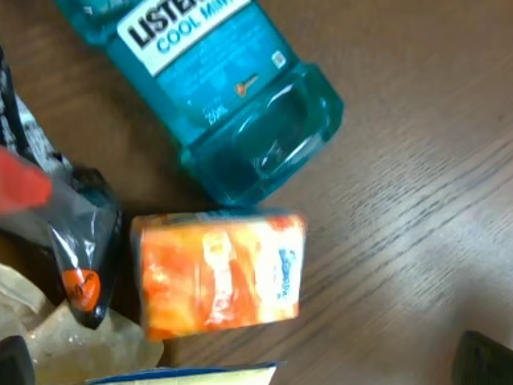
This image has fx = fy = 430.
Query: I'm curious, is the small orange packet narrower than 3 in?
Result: yes
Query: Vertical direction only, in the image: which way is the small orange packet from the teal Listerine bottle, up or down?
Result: down
